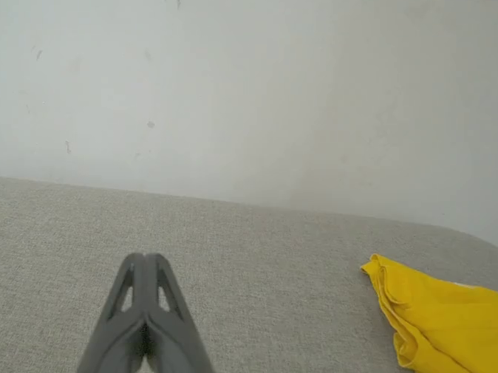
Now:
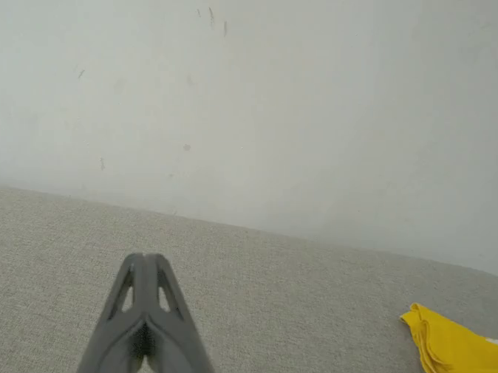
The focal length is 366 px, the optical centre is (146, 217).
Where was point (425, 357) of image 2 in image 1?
[383, 300]
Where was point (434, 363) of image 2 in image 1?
[391, 304]
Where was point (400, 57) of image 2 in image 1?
[350, 21]
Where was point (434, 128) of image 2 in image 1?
[388, 89]
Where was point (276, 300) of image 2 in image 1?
[239, 259]
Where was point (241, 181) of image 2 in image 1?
[207, 155]
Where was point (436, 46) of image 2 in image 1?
[383, 7]
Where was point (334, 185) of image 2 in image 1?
[297, 153]
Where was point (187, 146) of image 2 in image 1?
[151, 123]
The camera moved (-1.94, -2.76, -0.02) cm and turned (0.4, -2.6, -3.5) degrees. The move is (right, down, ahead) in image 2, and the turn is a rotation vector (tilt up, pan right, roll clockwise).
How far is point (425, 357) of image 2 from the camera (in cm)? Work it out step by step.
Match in image 1: (383, 300)
Lens distortion: too large to triangulate
Depth ≈ 25.2 cm
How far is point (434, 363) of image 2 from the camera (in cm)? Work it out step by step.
Match in image 1: (391, 304)
Lens distortion: too large to triangulate
Depth ≈ 25.2 cm
